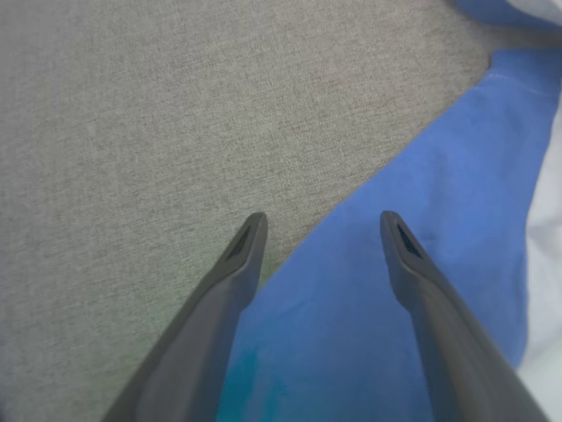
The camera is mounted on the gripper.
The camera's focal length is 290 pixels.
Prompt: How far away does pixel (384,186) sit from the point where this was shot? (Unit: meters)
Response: 0.110 metres

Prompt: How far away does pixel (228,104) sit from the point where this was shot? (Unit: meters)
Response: 0.132 metres

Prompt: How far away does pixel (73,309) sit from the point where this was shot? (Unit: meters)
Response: 0.126 metres

